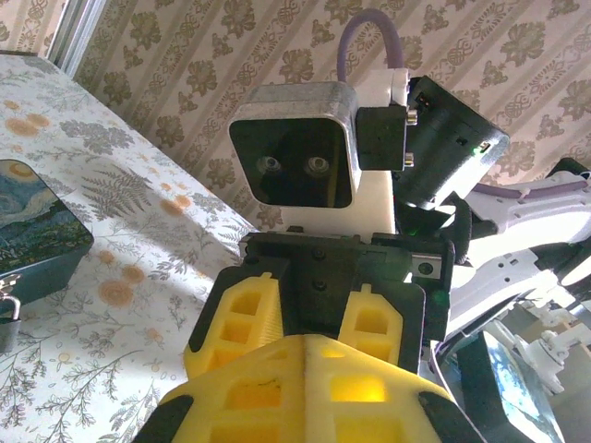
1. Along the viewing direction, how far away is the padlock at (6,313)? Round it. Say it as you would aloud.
thirty-one centimetres
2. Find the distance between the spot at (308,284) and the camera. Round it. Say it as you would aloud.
sixteen centimetres
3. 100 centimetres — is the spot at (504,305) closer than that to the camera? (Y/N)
Y
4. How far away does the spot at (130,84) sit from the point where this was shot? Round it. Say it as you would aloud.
seventy-five centimetres
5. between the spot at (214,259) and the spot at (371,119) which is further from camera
the spot at (214,259)
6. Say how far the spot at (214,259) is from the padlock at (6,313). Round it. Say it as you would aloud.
thirty centimetres
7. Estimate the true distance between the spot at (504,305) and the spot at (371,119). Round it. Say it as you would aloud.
forty-one centimetres
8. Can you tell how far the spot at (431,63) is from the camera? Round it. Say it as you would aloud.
sixty-four centimetres
